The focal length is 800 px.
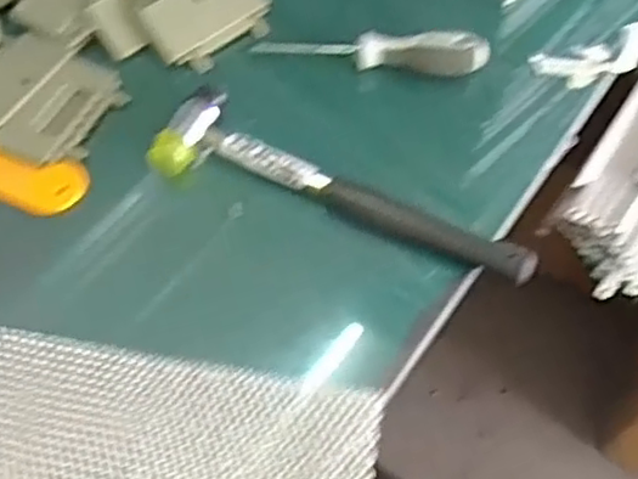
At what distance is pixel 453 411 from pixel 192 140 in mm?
814

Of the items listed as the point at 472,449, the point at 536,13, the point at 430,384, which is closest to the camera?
the point at 536,13

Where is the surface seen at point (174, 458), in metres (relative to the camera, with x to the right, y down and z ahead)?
(-0.076, 0.115, 0.421)

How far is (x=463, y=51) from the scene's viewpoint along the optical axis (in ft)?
1.77

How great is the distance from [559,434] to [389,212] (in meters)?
0.79

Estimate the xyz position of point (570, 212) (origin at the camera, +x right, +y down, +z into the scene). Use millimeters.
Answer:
(221, -24, 692)

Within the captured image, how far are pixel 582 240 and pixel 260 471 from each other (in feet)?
1.32

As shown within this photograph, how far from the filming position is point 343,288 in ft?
3.77

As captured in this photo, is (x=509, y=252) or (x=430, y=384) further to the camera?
(x=430, y=384)

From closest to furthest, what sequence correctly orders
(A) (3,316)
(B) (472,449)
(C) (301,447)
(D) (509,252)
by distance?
(C) (301,447) → (D) (509,252) → (A) (3,316) → (B) (472,449)

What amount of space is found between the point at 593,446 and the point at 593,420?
56 mm

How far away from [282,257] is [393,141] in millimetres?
421

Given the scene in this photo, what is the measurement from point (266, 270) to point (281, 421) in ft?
2.40

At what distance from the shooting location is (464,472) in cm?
111.2

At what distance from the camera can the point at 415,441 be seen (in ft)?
3.90

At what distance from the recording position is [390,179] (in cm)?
78.9

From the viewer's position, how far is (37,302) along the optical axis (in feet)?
3.37

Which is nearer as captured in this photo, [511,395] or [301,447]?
[301,447]

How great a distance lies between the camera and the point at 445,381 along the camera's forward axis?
4.093 feet

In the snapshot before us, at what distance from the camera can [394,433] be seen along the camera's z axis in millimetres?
1227

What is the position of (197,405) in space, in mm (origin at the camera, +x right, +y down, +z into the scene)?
(-66, 91, 439)

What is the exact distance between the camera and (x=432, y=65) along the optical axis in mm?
549

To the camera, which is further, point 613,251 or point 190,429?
point 613,251
